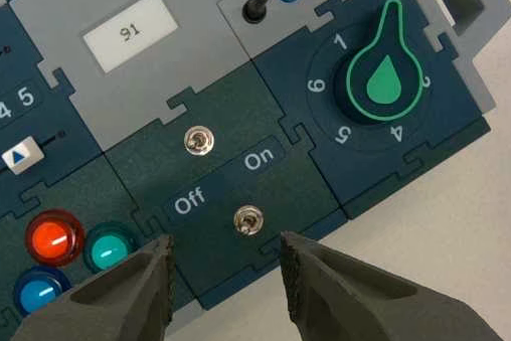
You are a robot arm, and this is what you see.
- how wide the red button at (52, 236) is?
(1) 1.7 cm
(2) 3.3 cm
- 2
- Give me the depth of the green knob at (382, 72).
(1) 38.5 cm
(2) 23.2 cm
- 2
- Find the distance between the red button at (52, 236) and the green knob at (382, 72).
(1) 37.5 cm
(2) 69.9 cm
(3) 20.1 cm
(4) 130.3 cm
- 3
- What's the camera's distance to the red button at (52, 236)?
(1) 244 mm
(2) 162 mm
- 1
